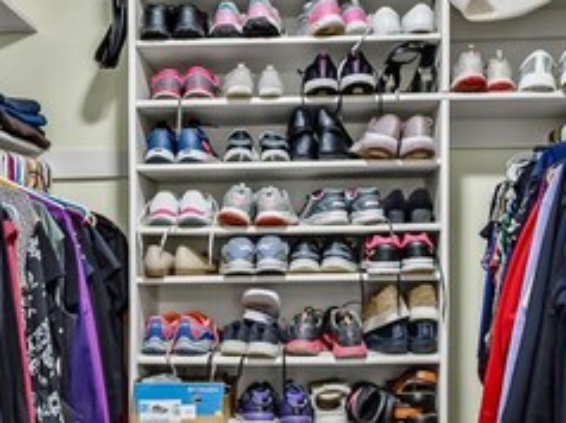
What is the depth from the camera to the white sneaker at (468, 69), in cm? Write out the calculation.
Edges: (471, 46), (471, 92)
Physical size parallel to the image plane ≈ 12.9 cm
Size in pixels = 92 - 46 = 46 px
Focal length ≈ 720 px
Depth = focal length × physical size / size in pixels = 720 × 12.9 / 46 = 201.9 cm
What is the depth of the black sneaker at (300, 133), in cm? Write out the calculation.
Edges: (299, 106), (304, 159)
Physical size parallel to the image plane ≈ 15.4 cm
Size in pixels = √((304 - 299)² + (159 - 106)²) = 53 px
Depth = focal length × physical size / size in pixels = 720 × 15.4 / 53 = 209.2 cm
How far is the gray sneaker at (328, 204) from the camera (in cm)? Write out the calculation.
Edges: (302, 213), (350, 213)
Physical size parallel to the image plane ≈ 13.8 cm
Size in pixels = 350 - 302 = 48 px
Depth = focal length × physical size / size in pixels = 720 × 13.8 / 48 = 207.0 cm
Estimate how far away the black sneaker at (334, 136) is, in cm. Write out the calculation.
Edges: (329, 108), (329, 159)
Physical size parallel to the image plane ≈ 14.5 cm
Size in pixels = 159 - 108 = 51 px
Depth = focal length × physical size / size in pixels = 720 × 14.5 / 51 = 204.7 cm
